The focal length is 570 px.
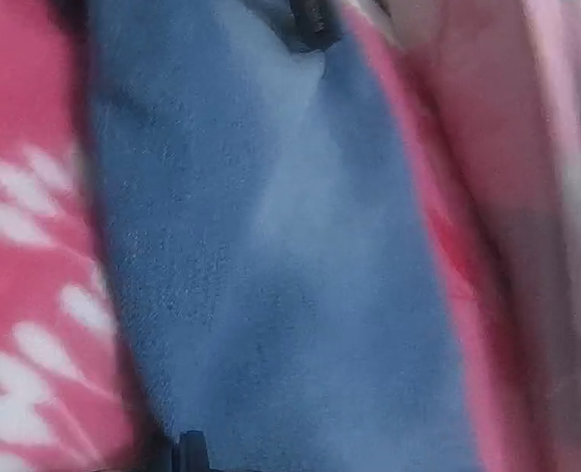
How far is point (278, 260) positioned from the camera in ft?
0.68

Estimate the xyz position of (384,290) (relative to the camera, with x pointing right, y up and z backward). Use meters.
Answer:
(0.042, -0.023, -0.249)

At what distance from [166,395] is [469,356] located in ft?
0.75

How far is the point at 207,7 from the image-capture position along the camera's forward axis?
0.710 feet

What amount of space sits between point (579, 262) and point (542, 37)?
0.16 metres

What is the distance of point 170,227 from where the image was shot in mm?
175

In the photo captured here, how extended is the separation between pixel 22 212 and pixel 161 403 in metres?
0.07

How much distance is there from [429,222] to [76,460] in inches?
11.14

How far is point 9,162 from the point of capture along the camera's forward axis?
15.5 centimetres

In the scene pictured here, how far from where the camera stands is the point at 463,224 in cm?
40.3

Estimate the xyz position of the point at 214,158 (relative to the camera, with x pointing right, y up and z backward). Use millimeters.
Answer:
(-25, 26, -193)

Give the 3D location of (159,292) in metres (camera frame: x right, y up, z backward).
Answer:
(-0.039, -0.017, -0.165)

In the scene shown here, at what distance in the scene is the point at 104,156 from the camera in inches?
6.75

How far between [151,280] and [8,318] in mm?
44

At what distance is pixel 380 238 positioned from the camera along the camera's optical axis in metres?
0.26

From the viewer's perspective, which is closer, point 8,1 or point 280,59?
point 8,1

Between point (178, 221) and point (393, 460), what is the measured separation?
12.5 cm

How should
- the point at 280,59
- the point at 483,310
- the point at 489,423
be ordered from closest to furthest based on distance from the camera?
the point at 280,59 → the point at 489,423 → the point at 483,310

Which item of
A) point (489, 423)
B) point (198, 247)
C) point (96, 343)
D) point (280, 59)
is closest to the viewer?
point (96, 343)

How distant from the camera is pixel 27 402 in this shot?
0.425 ft

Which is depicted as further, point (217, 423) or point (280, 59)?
point (280, 59)

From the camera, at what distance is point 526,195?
1.190 feet

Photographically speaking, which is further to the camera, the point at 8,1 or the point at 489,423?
the point at 489,423
